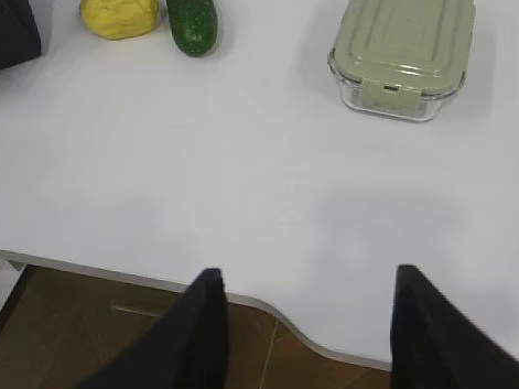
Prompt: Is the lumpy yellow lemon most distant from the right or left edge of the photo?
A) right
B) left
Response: A) right

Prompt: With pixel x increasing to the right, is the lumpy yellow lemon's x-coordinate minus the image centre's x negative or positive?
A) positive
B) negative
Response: B) negative

